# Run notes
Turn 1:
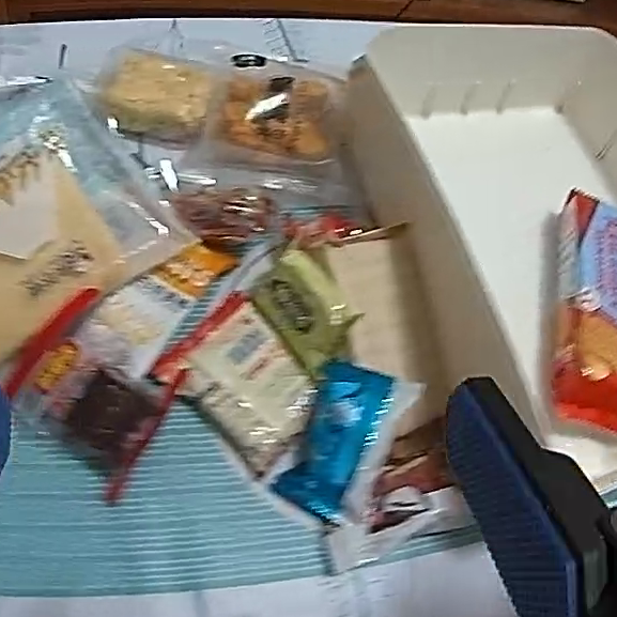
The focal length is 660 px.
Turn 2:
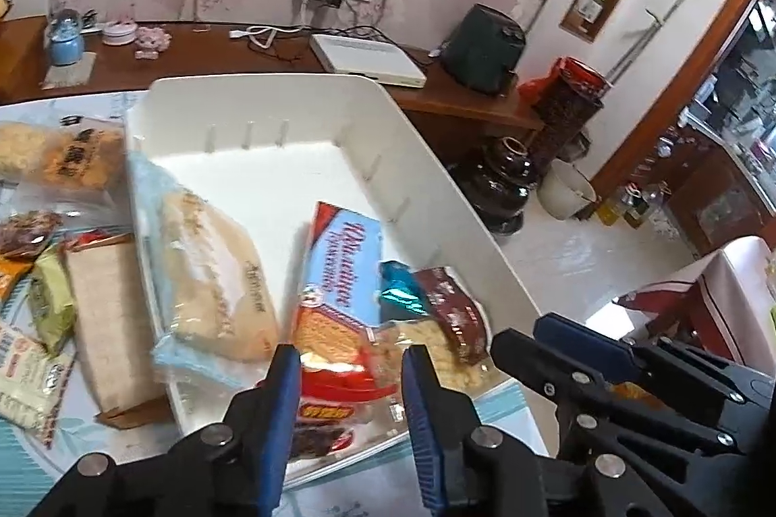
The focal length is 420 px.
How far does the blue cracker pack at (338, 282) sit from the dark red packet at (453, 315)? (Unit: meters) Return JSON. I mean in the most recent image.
{"estimate_m": 0.086}
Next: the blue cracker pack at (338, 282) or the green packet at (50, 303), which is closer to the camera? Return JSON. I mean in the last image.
{"estimate": "green packet"}
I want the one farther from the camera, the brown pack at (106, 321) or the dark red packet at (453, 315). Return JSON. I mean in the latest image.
{"estimate": "dark red packet"}
